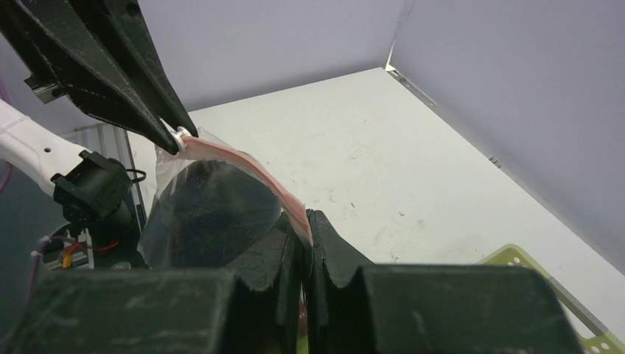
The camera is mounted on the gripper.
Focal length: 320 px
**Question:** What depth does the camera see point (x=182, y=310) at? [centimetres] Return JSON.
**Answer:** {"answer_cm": 3.1}

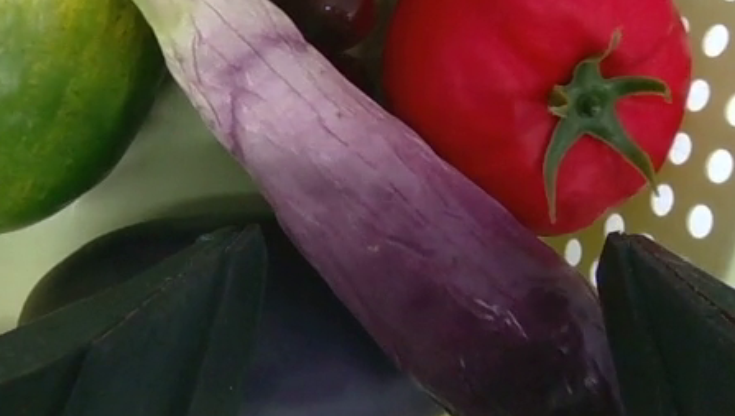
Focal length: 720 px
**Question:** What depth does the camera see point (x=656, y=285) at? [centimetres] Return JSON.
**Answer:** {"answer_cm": 10.8}

